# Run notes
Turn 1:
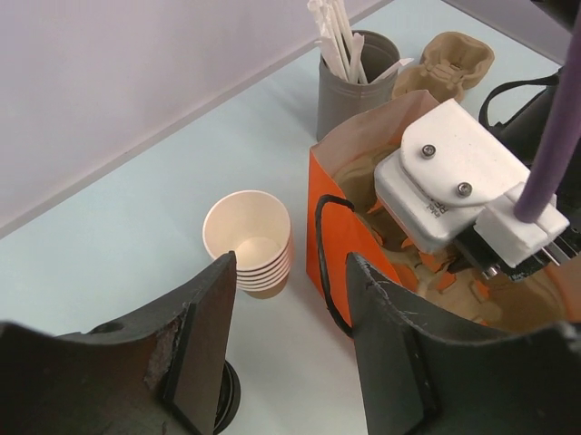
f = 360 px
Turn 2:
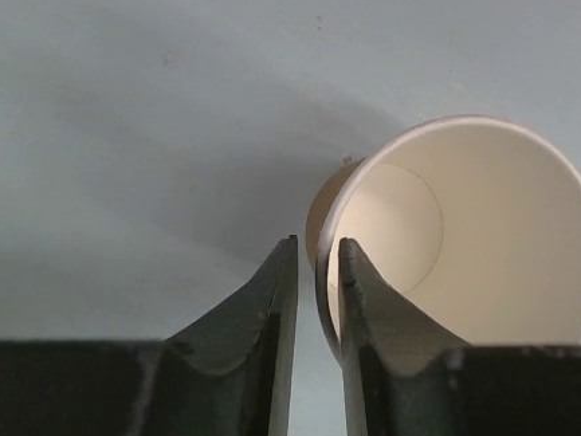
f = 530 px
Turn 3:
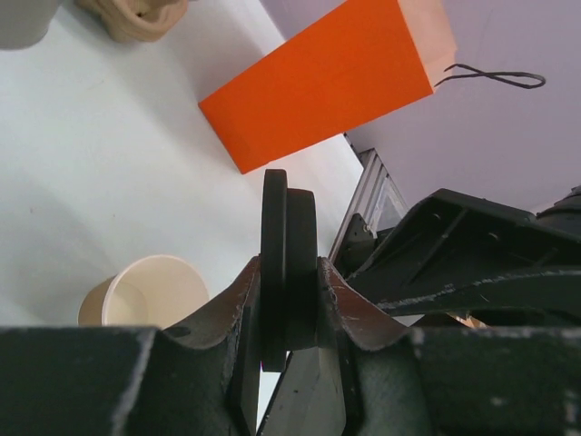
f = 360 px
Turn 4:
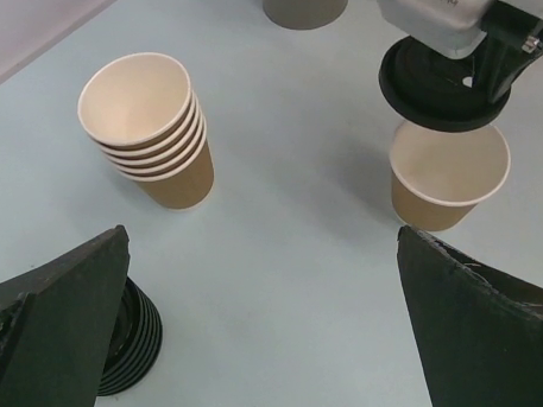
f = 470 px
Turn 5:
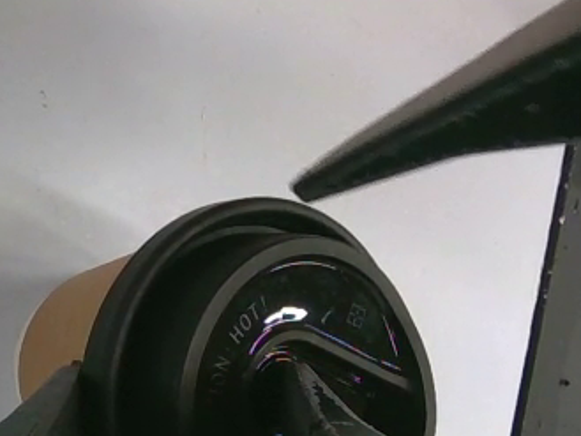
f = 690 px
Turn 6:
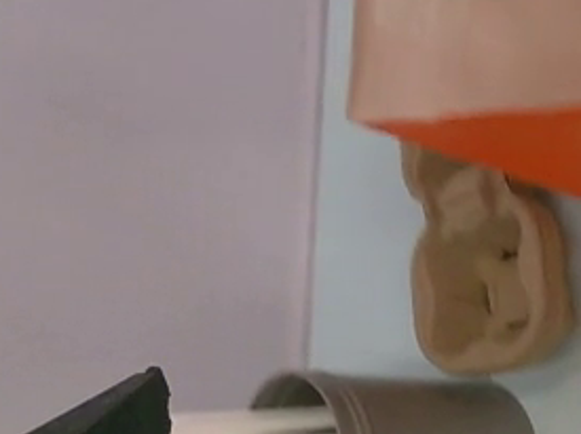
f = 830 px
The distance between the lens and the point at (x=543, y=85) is 20.2cm.
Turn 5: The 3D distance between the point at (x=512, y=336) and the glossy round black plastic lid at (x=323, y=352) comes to 25.8cm.
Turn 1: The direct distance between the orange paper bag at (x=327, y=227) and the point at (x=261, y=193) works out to 10.8cm.
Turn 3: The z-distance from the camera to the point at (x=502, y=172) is 74.8cm.
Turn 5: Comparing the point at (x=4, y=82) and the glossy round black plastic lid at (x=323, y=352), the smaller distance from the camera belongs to the glossy round black plastic lid at (x=323, y=352).
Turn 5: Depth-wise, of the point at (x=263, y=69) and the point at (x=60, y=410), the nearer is the point at (x=60, y=410).
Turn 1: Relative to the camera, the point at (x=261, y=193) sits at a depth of 36.8cm.
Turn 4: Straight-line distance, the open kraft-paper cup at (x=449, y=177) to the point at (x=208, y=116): 25.3cm.
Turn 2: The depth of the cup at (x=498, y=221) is 18.7cm.
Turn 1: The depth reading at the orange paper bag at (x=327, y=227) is 28.6cm.
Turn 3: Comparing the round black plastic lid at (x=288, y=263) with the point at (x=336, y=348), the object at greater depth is the round black plastic lid at (x=288, y=263).
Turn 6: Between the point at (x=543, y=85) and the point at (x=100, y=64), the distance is 54.4cm.
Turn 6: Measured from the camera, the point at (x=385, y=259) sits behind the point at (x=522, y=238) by 19.7cm.
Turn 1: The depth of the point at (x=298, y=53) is 70.2cm.
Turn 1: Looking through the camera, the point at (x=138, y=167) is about 57.8cm away.
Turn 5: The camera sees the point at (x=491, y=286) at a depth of 36.7cm.
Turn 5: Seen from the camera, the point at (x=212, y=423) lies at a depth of 12.4cm.
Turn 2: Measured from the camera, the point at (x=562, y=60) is 23.7cm away.
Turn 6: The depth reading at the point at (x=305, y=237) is 77.4cm.
